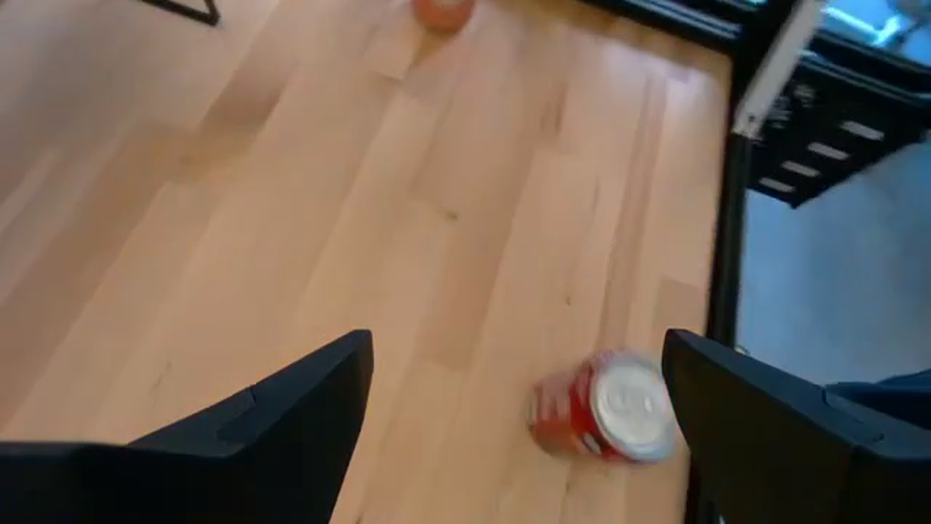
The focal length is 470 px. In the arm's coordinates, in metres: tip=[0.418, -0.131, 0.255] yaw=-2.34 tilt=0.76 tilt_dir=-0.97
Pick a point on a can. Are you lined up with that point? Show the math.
Can: at (604, 412)
Where the gripper would land if it went straight down: (418, 427)
Offset right in the picture ≈ 0.087 m
Offset up in the picture ≈ 0.001 m
Picture right, in the arm's axes = (cos(yaw), sin(yaw)) = (cos(-2.34), sin(-2.34)) = (-0.696, -0.718)
Picture up, in the arm's axes = (-sin(yaw), cos(yaw)) = (0.718, -0.696)
Move = offset right × picture right + offset up × picture up = 0.087 × (-0.696, -0.718) + 0.001 × (0.718, -0.696) = (-0.060, -0.063) m
Target = tip + move = (0.418, -0.131) + (-0.060, -0.063) = (0.358, -0.194) m
Length of the move = √((-0.060)² + (-0.063)²) = 0.087 m
Lined up (within 0.02 m)? 0.087 ≥ 0.02, so no
